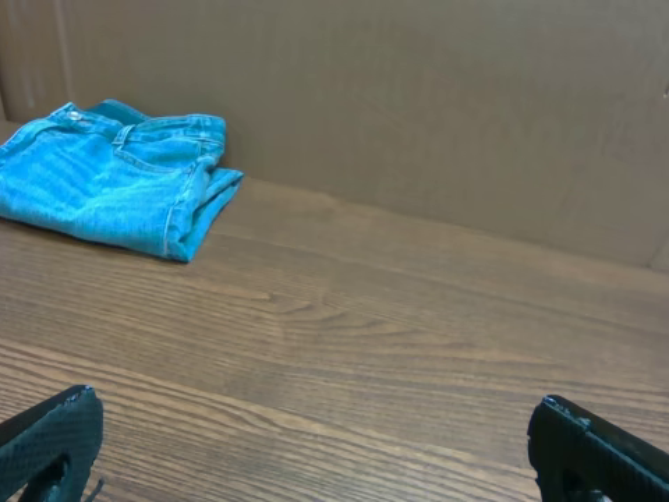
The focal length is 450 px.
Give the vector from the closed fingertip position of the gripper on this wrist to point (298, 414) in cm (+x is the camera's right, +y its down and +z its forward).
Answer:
(-2.0, 7.5, 20.5)

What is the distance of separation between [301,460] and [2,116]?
69.1 centimetres

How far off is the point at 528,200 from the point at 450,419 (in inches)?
14.44

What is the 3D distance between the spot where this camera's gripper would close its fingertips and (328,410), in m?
0.225

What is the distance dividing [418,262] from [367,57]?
24.7 centimetres

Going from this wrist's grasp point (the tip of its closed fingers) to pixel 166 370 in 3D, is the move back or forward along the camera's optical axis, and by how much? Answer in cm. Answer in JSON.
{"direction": "forward", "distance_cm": 21.5}

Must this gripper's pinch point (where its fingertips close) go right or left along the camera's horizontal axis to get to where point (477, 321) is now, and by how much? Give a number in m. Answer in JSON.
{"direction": "right", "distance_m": 0.140}

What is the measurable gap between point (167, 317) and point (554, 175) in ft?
1.583

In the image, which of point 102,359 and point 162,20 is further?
point 162,20

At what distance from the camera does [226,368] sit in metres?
0.322

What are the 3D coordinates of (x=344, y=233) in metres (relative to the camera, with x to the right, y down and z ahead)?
(0.012, -0.021, 0.538)

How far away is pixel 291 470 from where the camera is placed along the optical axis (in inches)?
10.41

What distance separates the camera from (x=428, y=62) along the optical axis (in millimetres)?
525

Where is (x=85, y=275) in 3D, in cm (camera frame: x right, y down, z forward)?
(-21.5, 2.1, 38.2)

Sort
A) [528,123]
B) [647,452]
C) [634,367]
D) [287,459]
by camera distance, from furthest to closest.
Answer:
[528,123] > [634,367] > [287,459] > [647,452]

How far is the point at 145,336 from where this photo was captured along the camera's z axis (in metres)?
0.334

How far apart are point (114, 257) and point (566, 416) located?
1.345 feet

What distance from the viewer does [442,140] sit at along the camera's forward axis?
0.568 meters

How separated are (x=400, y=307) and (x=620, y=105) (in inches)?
14.04

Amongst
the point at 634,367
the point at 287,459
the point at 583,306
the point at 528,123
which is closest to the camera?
the point at 287,459

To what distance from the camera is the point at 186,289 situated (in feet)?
1.287

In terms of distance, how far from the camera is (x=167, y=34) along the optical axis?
1.819ft

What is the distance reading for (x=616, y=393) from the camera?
1.251 feet

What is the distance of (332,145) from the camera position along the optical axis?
592 mm

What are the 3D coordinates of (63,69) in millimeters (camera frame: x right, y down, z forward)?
(-369, -248, 600)

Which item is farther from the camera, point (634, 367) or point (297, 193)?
point (297, 193)

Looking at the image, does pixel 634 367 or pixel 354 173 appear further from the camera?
pixel 354 173
